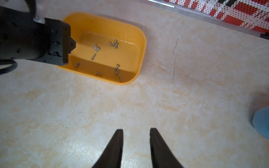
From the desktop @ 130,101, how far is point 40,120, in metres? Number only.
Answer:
0.270
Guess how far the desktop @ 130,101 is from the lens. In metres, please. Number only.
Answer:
0.295
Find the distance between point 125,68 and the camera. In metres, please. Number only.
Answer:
0.309
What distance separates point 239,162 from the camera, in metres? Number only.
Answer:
0.274
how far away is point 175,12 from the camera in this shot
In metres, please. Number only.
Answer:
0.361
